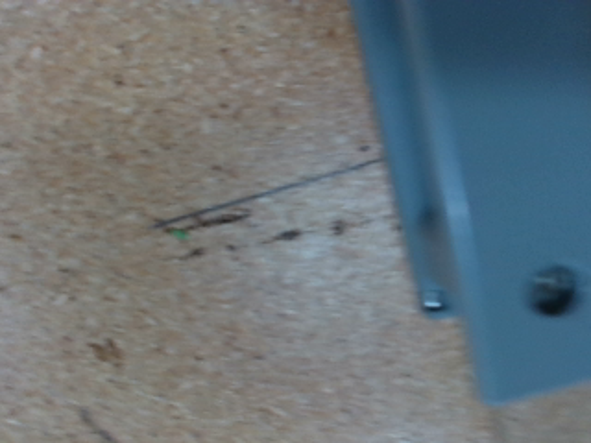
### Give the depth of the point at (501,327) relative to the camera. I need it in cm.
Roughly 7.5 cm.

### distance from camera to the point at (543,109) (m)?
I'd say 0.070 m.

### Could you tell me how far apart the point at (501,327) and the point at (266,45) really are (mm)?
Looks like 87 mm.

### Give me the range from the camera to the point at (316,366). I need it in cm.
About 14.7 cm from the camera.

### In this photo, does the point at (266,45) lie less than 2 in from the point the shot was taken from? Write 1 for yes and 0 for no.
0

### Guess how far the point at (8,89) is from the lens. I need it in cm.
The camera is 14.1 cm from the point at (8,89).

